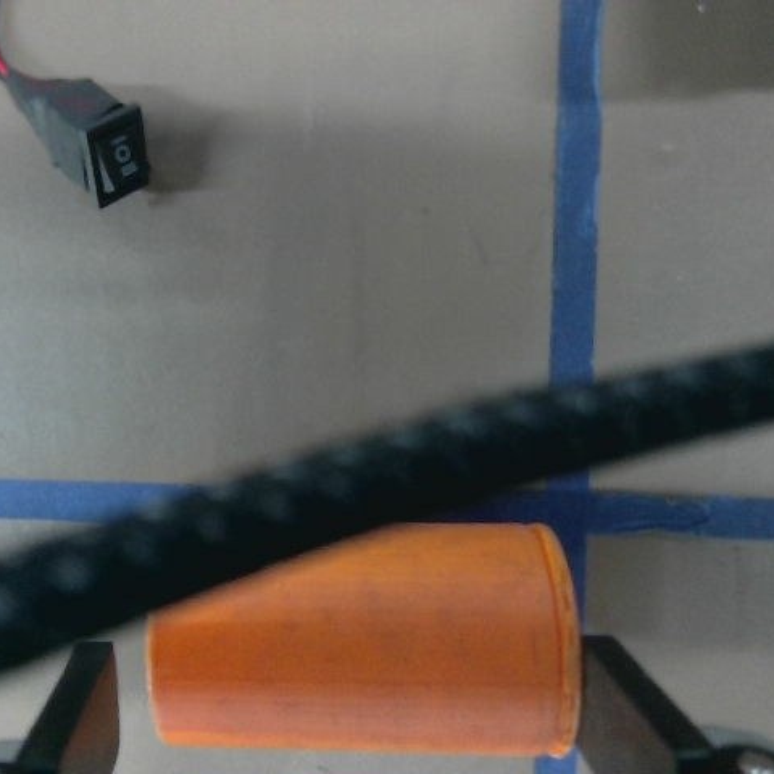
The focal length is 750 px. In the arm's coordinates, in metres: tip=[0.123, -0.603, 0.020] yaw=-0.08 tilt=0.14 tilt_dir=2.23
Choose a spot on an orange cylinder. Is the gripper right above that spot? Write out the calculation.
Orange cylinder: pixel (360, 639)
Where the gripper would land: (339, 658)
Error right in the picture ≈ 0.004 m
Error up in the picture ≈ 0.009 m
Picture right, in the arm's axes = (cos(yaw), sin(yaw)) = (cos(-0.08), sin(-0.08)) = (0.997, -0.080)
Picture up, in the arm's axes = (-sin(yaw), cos(yaw)) = (0.080, 0.997)
Move = error right * picture right + error up * picture up = 0.004 * (0.997, -0.080) + 0.009 * (0.080, 0.997) = (0.005, 0.009) m
Target = tip + move = (0.123, -0.603) + (0.005, 0.009) = (0.128, -0.594) m
Distance to move = sqrt(0.005^2 + 0.009^2) = 0.010 m
Lined up (within 0.02 m)? 0.010 < 0.02, so yes
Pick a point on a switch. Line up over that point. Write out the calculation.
Switch: pixel (108, 152)
Where the gripper would land: (339, 658)
Error right in the picture ≈ -0.048 m
Error up in the picture ≈ 0.111 m
Picture right, in the arm's axes = (cos(yaw), sin(yaw)) = (cos(-0.08), sin(-0.08)) = (0.997, -0.080)
Picture up, in the arm's axes = (-sin(yaw), cos(yaw)) = (0.080, 0.997)
Move = error right * picture right + error up * picture up = -0.048 * (0.997, -0.080) + 0.111 * (0.080, 0.997) = (-0.039, 0.115) m
Target = tip + move = (0.123, -0.603) + (-0.039, 0.115) = (0.084, -0.488) m
Distance to move = sqrt((-0.039)^2 + 0.115^2) = 0.121 m
Already lined up (within 0.02 m)? 0.121 >= 0.02, so no
